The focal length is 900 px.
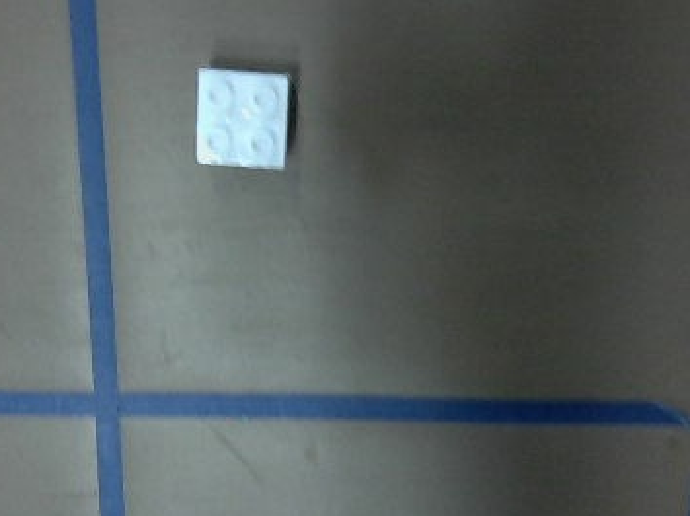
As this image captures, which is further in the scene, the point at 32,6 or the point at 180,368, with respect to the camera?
the point at 180,368

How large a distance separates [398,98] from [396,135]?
0.045ft

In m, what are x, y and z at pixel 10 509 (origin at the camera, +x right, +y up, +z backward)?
(-0.138, -0.103, -0.374)

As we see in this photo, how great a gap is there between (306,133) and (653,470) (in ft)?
0.622

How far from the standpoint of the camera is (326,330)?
1.158 feet

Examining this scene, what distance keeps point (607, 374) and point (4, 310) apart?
0.777 ft

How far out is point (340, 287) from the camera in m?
0.349

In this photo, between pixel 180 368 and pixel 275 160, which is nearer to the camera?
pixel 275 160

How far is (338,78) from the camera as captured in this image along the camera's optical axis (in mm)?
331

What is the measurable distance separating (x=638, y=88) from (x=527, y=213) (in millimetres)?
61

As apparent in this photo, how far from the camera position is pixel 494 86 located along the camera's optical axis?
0.331 metres

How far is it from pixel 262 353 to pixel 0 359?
105 millimetres

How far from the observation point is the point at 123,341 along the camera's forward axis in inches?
14.05

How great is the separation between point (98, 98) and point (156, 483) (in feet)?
0.513

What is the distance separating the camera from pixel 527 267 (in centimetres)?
34.6

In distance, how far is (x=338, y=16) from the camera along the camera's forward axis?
327 millimetres

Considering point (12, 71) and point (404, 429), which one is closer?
point (12, 71)

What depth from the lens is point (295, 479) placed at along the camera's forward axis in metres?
0.367

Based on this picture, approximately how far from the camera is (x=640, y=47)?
32.6 cm

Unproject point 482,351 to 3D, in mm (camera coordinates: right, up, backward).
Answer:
(53, -36, -353)

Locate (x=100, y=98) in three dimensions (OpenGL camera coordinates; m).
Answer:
(-0.092, 0.060, -0.336)
